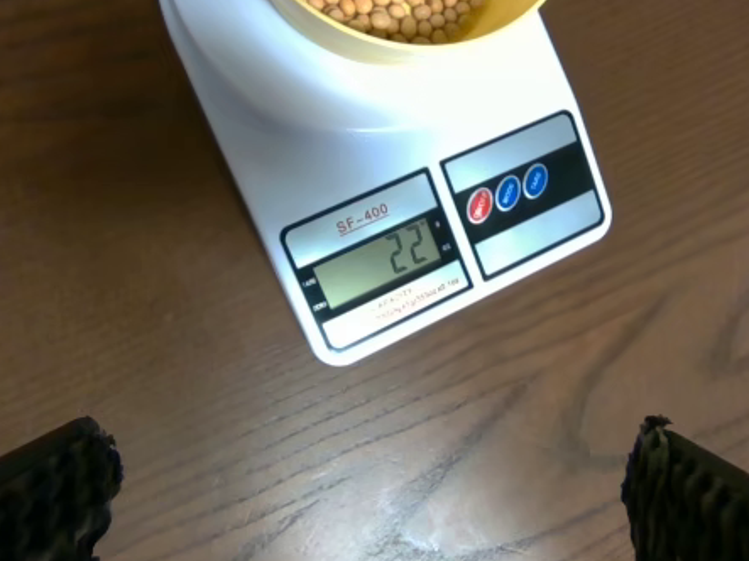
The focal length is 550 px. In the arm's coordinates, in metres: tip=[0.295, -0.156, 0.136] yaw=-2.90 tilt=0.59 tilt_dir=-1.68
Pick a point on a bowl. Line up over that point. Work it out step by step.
Bowl: pixel (342, 38)
Where the gripper would land: (301, 373)
Gap right in the image ≈ 0.003 m
Gap up in the image ≈ 0.109 m
Image right, in the arm's axes = (cos(yaw), sin(yaw)) = (cos(-2.90), sin(-2.90)) = (-0.971, -0.239)
Image up, in the arm's axes = (-sin(yaw), cos(yaw)) = (0.239, -0.971)
Move = gap right × image right + gap up × image up = 0.003 × (-0.971, -0.239) + 0.109 × (0.239, -0.971) = (0.023, -0.107) m
Target = tip + move = (0.295, -0.156) + (0.023, -0.107) = (0.318, -0.263) m
Length of the move = √(0.023² + (-0.107)²) = 0.109 m
Already lined up (within 0.02 m)? 0.109 ≥ 0.02, so no
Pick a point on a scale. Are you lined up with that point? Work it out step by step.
Scale: pixel (416, 171)
Where the gripper would land: (301, 373)
Gap right in the image ≈ 0.043 m
Gap up in the image ≈ 0.084 m
Image right, in the arm's axes = (cos(yaw), sin(yaw)) = (cos(-2.90), sin(-2.90)) = (-0.971, -0.239)
Image up, in the arm's axes = (-sin(yaw), cos(yaw)) = (0.239, -0.971)
Move = gap right × image right + gap up × image up = 0.043 × (-0.971, -0.239) + 0.084 × (0.239, -0.971) = (-0.022, -0.092) m
Target = tip + move = (0.295, -0.156) + (-0.022, -0.092) = (0.273, -0.248) m
Length of the move = √((-0.022)² + (-0.092)²) = 0.095 m
Lined up (within 0.02 m)? 0.095 ≥ 0.02, so no
